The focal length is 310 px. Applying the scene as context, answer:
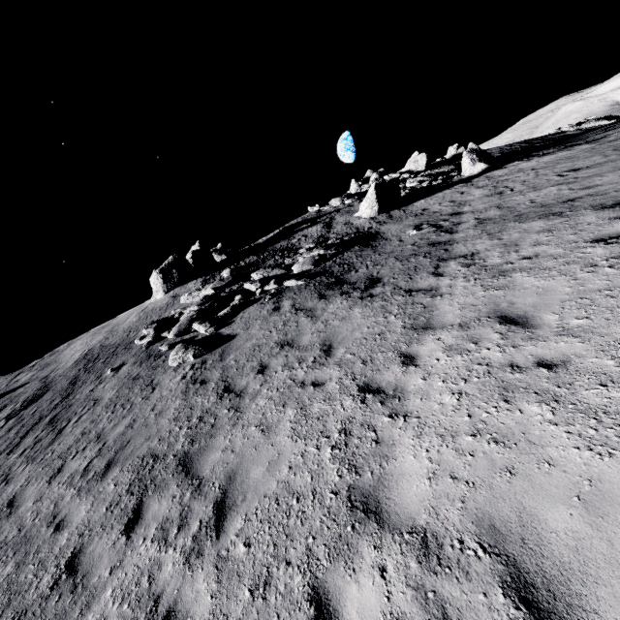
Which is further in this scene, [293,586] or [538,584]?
[293,586]

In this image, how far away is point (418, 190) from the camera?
24.5 metres

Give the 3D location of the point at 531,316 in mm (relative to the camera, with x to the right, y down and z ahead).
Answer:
(3830, 109, 5363)

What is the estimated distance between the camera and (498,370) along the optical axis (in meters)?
4.66

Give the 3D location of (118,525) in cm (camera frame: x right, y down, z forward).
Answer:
(-343, 387, 556)

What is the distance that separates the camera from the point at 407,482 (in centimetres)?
384

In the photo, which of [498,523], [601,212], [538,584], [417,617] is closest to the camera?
[538,584]

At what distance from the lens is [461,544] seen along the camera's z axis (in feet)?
9.75

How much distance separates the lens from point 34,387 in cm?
1509

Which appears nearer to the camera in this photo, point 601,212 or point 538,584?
point 538,584

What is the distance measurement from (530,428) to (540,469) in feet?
1.80

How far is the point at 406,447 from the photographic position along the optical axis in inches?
170

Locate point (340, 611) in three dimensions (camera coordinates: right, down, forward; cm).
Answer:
(30, 296, 304)

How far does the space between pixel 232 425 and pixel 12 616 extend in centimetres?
416

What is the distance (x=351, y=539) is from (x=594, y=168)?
15.2 m

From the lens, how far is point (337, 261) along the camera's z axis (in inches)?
596

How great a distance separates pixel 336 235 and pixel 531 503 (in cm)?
1775

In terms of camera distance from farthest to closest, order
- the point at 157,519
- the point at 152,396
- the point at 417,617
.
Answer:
the point at 152,396 > the point at 157,519 > the point at 417,617

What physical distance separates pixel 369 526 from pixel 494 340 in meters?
3.60

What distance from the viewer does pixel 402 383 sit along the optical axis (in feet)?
18.3

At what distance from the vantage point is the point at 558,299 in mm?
5398

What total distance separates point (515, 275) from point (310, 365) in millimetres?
5108
